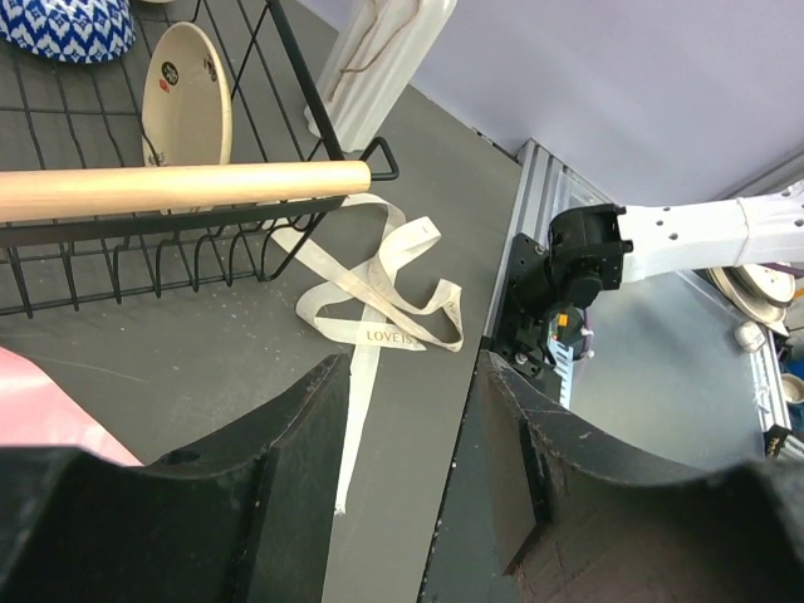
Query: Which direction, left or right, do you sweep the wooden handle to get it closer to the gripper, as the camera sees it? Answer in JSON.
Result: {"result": "right"}
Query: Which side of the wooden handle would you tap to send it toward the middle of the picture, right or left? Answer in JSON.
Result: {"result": "left"}
